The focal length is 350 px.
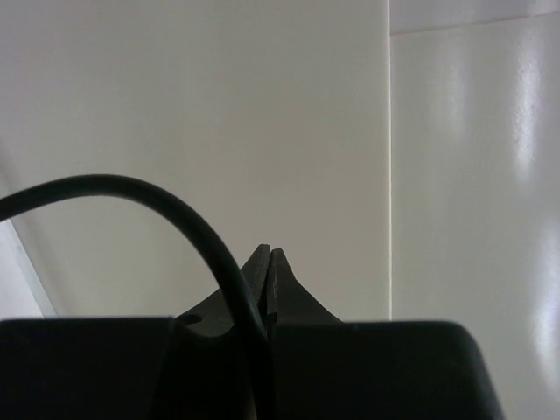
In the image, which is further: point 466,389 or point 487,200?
point 487,200

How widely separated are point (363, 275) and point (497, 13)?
1.077ft

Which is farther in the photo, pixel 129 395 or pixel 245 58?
pixel 245 58

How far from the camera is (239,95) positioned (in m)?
0.40

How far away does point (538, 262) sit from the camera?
43.4 cm

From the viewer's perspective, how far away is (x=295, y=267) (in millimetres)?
480

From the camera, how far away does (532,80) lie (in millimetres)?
357

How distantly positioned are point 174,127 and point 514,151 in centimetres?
39.9

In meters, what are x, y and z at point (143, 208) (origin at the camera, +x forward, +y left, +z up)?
(0.479, 0.193, 0.005)

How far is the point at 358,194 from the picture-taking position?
426 mm

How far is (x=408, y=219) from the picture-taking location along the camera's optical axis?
43.4 centimetres

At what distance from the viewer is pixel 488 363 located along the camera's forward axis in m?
0.51

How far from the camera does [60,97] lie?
432 millimetres

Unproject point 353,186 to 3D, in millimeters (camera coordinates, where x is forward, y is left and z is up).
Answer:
(422, -88, 31)

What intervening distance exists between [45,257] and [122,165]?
0.759 feet

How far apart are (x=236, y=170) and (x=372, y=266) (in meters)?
0.22

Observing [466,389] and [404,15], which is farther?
[404,15]
